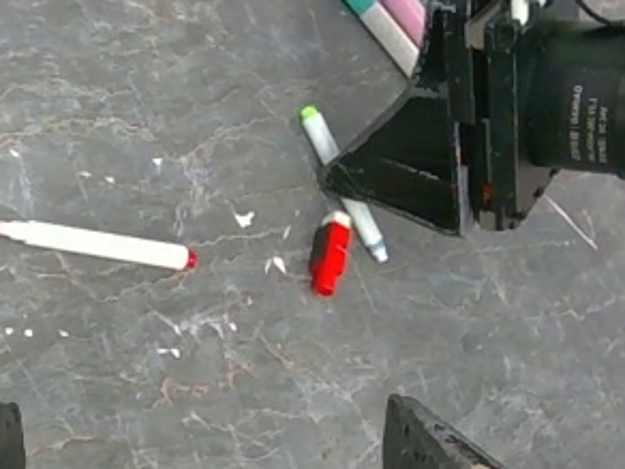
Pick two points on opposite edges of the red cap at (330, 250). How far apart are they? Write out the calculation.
Actual span ≈ 3.6 cm
Opposite edges: (321, 296), (337, 221)
Span in pixels = √((337 - 321)² + (296 - 221)²) = 77 px
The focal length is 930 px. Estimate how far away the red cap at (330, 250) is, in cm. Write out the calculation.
Distance from the camera = focal length · actual span / span in pixels = 930 · 3.6 / 77 = 43.5 cm
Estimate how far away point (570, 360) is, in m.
0.50
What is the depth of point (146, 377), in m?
0.35
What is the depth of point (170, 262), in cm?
37.1
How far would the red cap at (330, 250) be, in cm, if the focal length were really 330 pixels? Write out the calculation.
Distance from the camera = focal length · actual span / span in pixels = 330 · 3.6 / 77 = 15.4 cm
